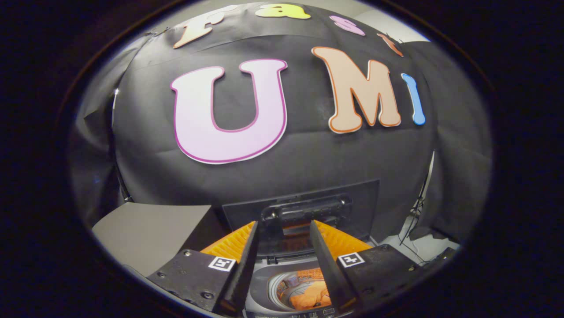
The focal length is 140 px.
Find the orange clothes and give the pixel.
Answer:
(308, 296)

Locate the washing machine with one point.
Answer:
(264,293)

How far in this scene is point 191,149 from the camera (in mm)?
266

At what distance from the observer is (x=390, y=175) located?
402 mm

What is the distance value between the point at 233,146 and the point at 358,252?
0.291 m

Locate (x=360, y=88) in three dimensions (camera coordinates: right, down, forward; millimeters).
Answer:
(206, -238, 305)

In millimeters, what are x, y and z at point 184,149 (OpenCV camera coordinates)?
(-223, -39, 262)

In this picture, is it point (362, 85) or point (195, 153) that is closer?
point (195, 153)

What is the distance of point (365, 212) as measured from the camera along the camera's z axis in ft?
0.990

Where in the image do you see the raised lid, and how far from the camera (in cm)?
[308, 207], 27.7 cm

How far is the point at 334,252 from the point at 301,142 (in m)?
0.273

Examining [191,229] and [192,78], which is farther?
[192,78]

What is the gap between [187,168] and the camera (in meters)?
0.271

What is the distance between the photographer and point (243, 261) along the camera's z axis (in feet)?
0.240

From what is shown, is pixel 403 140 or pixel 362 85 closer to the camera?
pixel 362 85

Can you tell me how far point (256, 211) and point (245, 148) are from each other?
0.151 meters

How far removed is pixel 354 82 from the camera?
0.297m

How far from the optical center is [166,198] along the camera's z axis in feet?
0.893

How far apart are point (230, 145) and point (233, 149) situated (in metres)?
0.013

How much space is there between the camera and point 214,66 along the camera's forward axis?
0.819 feet
